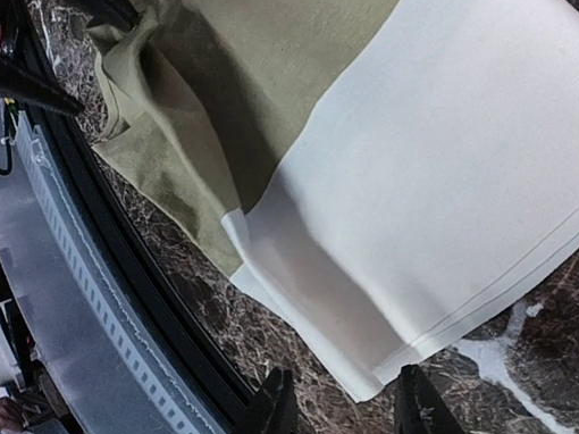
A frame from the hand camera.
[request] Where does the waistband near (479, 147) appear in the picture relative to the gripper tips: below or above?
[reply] Above.
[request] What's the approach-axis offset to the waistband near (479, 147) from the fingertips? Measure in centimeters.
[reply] Around 3.3 cm.
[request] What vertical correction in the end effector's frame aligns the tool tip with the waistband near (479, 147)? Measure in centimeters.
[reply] 5.8 cm up.
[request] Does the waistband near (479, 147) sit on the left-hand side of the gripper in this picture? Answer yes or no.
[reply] No.
